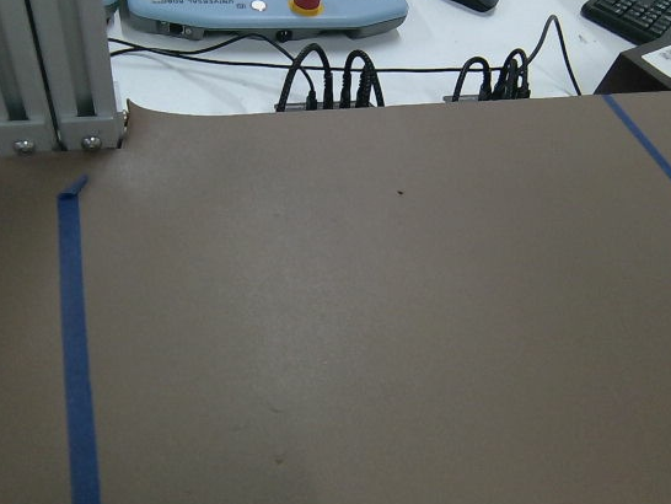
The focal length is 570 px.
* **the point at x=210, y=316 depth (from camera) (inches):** 10.6
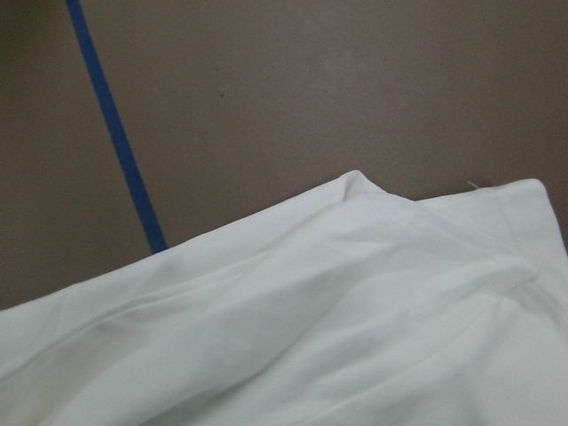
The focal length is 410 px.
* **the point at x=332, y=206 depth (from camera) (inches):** 9.3
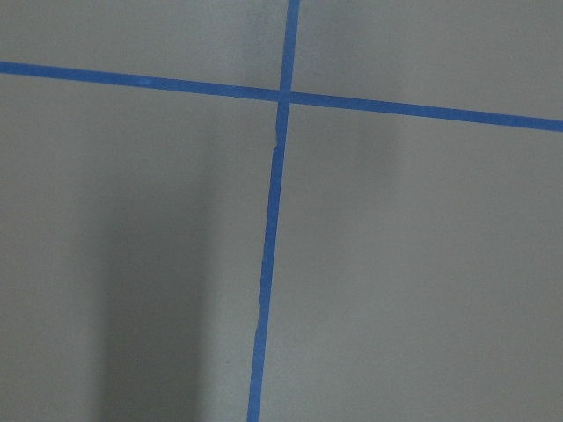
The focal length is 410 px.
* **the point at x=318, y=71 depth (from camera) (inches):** 14.0
